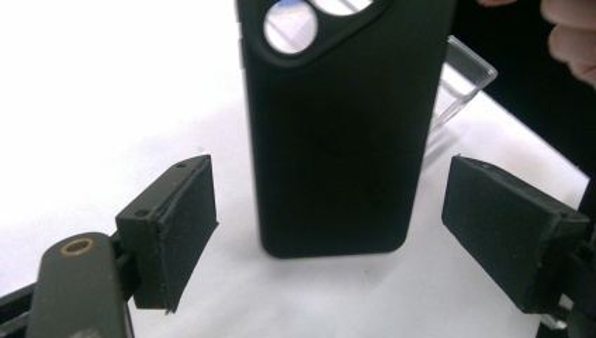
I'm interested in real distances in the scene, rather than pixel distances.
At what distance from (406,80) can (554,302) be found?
8.4cm

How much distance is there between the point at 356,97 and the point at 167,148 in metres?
0.141

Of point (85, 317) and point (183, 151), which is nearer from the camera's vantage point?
point (85, 317)

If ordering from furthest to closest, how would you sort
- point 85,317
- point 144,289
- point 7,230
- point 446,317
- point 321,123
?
point 446,317 → point 7,230 → point 321,123 → point 144,289 → point 85,317

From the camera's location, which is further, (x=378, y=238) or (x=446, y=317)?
(x=446, y=317)

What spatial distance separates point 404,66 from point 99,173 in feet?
0.577

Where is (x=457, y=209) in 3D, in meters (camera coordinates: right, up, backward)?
(0.051, -0.013, -0.098)

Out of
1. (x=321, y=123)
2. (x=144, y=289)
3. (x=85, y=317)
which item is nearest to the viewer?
(x=85, y=317)

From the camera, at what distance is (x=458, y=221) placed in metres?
0.097

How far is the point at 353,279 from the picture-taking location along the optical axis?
0.197 m

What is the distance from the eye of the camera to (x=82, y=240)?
65 mm

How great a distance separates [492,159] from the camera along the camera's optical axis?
33.9 centimetres

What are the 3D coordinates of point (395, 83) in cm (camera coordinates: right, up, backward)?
(3.8, 3.4, -12.0)

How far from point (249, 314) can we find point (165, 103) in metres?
0.160

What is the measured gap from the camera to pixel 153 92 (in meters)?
0.230

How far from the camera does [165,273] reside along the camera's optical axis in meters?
0.070

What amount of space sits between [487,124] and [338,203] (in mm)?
329

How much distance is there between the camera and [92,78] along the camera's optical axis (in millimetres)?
218

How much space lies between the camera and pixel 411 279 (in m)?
0.213

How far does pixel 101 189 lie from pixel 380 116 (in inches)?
6.27

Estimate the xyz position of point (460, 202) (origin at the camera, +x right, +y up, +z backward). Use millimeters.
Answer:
(51, -10, -96)

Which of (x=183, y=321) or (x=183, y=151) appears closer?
(x=183, y=321)

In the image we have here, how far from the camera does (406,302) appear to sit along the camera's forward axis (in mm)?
202
